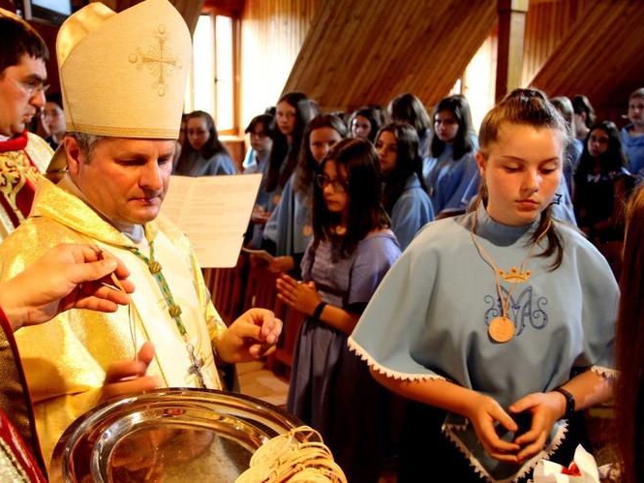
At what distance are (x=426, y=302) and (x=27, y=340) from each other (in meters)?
1.07

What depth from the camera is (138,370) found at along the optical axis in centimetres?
139

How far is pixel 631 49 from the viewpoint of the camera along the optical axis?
11418 millimetres

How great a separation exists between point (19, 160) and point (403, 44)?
836 centimetres

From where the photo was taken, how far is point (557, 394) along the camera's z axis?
70.7 inches

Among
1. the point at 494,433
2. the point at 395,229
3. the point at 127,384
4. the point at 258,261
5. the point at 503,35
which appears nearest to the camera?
the point at 127,384

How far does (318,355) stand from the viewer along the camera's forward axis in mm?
3037

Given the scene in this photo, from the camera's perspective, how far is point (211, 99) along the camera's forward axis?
11.9 metres

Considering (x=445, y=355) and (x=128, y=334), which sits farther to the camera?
(x=445, y=355)

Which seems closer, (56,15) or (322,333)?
(322,333)

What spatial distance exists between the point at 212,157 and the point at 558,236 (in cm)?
496

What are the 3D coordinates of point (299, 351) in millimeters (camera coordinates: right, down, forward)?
(-107, 531, 3158)

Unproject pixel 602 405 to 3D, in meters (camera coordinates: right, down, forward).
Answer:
(0.91, 0.53, 2.12)

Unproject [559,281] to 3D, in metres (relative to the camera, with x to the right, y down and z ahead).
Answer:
(0.67, 0.11, 1.87)

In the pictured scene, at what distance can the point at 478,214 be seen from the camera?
6.55ft

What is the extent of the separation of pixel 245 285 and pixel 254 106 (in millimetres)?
7060

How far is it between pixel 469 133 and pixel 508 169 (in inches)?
149

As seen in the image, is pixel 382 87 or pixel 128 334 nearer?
pixel 128 334

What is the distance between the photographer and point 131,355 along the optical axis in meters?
1.54

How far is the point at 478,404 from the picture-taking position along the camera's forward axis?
68.5 inches

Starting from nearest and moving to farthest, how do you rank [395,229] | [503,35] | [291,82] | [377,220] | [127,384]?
[127,384] < [377,220] < [395,229] < [503,35] < [291,82]

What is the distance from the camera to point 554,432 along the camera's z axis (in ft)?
6.16

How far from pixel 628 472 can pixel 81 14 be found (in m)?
1.48
